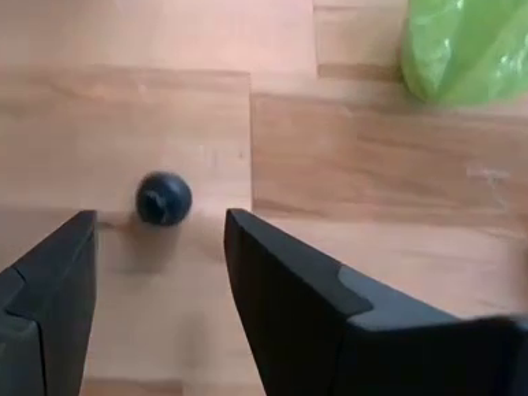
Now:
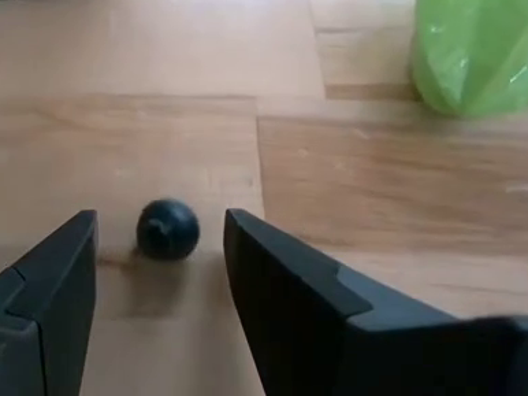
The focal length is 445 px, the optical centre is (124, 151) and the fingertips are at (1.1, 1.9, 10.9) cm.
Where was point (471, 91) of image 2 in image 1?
[448, 80]
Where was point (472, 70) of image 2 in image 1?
[452, 61]
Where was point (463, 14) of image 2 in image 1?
[451, 5]
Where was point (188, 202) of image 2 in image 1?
[183, 173]
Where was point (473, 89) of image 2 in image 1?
[451, 79]
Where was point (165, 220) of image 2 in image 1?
[161, 193]
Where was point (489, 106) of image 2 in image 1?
[462, 95]
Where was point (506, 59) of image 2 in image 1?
[485, 53]
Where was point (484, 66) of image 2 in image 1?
[464, 58]
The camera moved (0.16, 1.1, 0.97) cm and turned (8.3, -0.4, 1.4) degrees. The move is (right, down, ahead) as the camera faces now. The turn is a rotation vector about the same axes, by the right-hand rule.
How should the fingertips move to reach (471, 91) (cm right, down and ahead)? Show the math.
In image 1: (448, 80)
Lens distortion: small
Corrected for the turn = (448, 80) rotated by (-8.3, 0.4, -1.4) degrees = (447, 137)
Parallax in y = 137 - 91 = 46 px
Pixels from centre = 137 - 151 = -14 px
Depth = (focal length * move down - pixels from centre * move ahead) / parallax = (445 * 1.1 - (-14) * 0.97) / 46 = (489.5 - (-13.58)) / 46 = 503.08 / 46 = 10.9 cm
Right of the camera = (x - centre x) * depth / focal length = (471 - 124) * 10.9 / 445 = 8.5 cm
Down from the camera = (y - centre y) * depth / focal length = (91 - 151) * 10.9 / 445 = -1.5 cm
Offset = (right, down, depth) - fingertips = (8.5, -1.5, 10.9) - (1.1, 1.9, 10.9) = (7.4, -3.4, 0.0) cm
Between the fingers? no
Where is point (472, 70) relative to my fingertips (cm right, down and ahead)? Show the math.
In image 1: (452, 61)
Lens distortion: small
Corrected for the turn = (452, 61) rotated by (-8.3, 0.4, -1.4) degrees = (449, 118)
Parallax in y = 118 - 70 = 48 px
Pixels from centre = 118 - 151 = -33 px
Depth = (focal length * move down - pixels from centre * move ahead) / parallax = (445 * 1.1 - (-33) * 0.97) / 48 = (489.5 - (-32.01)) / 48 = 521.51 / 48 = 10.9 cm
Right of the camera = (x - centre x) * depth / focal length = (472 - 124) * 10.9 / 445 = 8.5 cm
Down from the camera = (y - centre y) * depth / focal length = (70 - 151) * 10.9 / 445 = -2.0 cm
Offset = (right, down, depth) - fingertips = (8.5, -2.0, 10.9) - (1.1, 1.9, 10.9) = (7.4, -3.9, 0.0) cm
Between the fingers? no
